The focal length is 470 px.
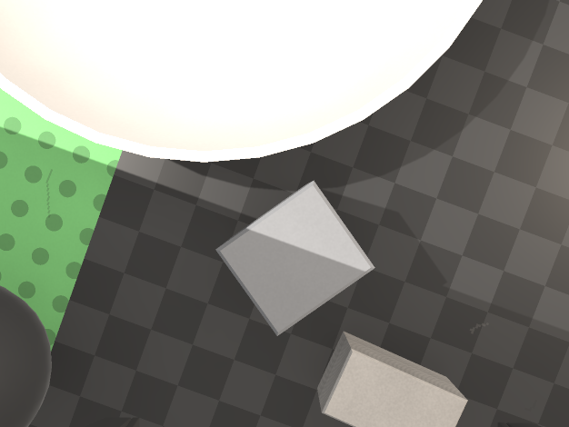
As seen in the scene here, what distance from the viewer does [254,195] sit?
0.535 feet

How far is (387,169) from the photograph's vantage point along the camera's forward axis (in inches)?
6.42

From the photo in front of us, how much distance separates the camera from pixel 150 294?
164mm

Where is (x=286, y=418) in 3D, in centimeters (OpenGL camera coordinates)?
(0.1, -7.2, -16.6)

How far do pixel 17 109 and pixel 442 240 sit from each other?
15.3 centimetres

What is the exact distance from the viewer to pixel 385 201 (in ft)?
0.54

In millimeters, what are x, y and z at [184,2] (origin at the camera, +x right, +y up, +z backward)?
(-33, 70, -157)

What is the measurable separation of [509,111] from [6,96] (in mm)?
173

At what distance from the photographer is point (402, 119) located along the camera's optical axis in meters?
0.16

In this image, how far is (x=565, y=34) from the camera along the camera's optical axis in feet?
0.53

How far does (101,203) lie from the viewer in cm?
16.4

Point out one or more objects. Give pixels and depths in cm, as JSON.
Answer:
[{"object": "block", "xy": [386, 391], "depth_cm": 14.5}]

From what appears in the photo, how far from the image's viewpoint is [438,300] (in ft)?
0.54

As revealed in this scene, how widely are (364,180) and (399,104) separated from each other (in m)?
0.03

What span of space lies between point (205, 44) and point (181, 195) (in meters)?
0.05
